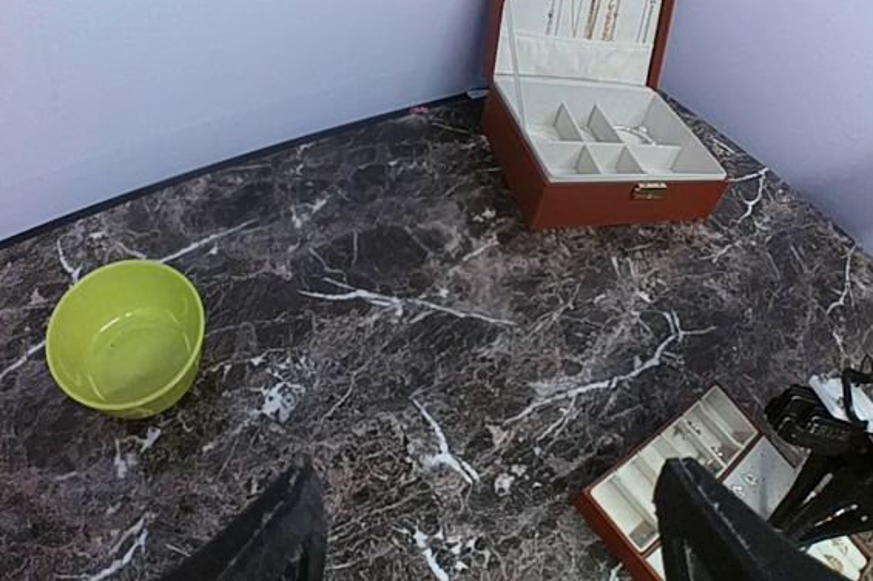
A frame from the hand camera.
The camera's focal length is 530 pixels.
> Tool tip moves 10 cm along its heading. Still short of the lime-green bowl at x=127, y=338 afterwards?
yes
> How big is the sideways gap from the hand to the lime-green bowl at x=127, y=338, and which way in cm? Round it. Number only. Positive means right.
-25
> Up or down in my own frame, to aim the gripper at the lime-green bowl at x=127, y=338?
down
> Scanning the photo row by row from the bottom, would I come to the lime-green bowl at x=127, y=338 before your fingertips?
no
